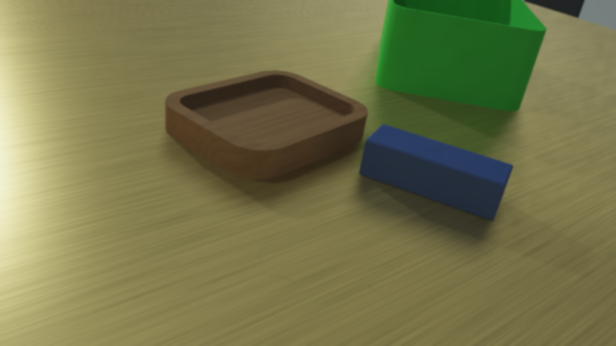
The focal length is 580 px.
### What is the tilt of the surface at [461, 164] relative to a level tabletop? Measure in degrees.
1

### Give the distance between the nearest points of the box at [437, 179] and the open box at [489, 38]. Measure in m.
0.106

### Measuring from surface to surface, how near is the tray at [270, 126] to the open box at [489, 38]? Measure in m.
0.069

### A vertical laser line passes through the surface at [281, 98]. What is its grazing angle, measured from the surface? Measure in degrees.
90

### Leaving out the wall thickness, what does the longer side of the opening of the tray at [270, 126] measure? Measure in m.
0.081

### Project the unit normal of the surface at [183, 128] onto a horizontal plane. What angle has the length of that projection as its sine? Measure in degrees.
90

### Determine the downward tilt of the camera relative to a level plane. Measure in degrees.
29

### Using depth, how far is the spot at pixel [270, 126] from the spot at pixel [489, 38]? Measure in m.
0.164

